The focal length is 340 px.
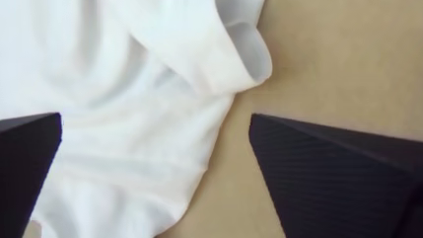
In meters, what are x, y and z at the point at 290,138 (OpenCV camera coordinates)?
(0.022, 0.006, 0.092)

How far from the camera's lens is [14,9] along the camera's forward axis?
28.4 centimetres

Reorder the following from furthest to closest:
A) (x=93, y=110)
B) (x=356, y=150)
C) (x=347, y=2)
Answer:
(x=93, y=110) > (x=347, y=2) > (x=356, y=150)

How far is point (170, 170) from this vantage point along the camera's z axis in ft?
0.84

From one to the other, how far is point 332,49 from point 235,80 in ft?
0.27

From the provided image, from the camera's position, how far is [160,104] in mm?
265

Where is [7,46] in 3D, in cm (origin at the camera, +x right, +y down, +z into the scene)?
(-20.1, -6.3, 28.6)

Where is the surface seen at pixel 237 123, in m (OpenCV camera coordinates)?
(0.020, 0.004, 0.261)

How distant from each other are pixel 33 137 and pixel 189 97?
179 mm

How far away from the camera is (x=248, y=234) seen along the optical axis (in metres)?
0.26

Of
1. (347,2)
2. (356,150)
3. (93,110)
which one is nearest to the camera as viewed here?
(356,150)

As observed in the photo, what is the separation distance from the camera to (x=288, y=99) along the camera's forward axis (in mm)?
254

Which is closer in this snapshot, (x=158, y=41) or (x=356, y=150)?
(x=356, y=150)

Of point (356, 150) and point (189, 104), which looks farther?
point (189, 104)

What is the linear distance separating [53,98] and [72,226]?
11.5cm

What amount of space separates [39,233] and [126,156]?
0.14 meters

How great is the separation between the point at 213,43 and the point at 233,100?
51 mm

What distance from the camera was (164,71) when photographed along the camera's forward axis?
264 millimetres

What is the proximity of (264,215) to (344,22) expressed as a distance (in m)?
0.16

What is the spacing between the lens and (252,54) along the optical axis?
23.7 centimetres

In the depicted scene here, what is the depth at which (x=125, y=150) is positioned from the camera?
0.26 metres

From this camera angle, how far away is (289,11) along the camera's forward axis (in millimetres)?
251

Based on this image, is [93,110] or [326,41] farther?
[93,110]
